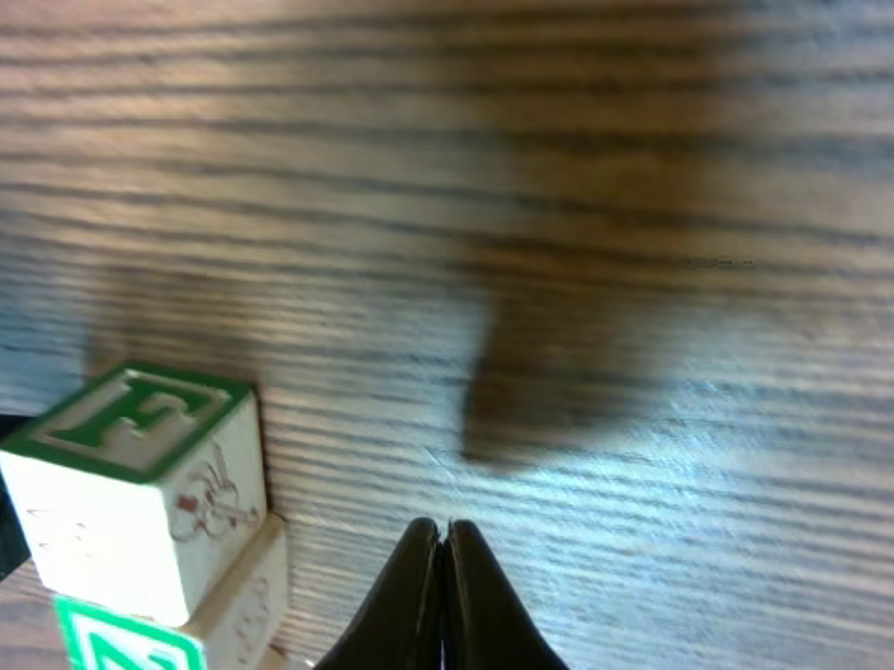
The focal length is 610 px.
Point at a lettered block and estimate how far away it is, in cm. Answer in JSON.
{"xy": [133, 468], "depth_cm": 9.0}
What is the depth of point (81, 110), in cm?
9.6
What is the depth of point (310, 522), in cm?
12.3
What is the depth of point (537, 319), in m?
0.090
